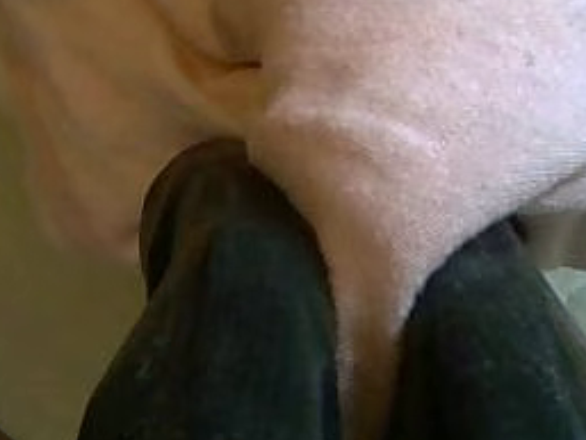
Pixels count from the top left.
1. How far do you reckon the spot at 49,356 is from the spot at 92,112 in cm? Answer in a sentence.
As the crow flies, the spot at 49,356 to the spot at 92,112 is 13.8 cm.
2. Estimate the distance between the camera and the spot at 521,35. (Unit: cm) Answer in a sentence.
The spot at 521,35 lies at roughly 7.2 cm from the camera.
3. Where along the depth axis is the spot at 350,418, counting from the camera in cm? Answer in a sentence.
The distance from the camera to the spot at 350,418 is 6.7 cm.
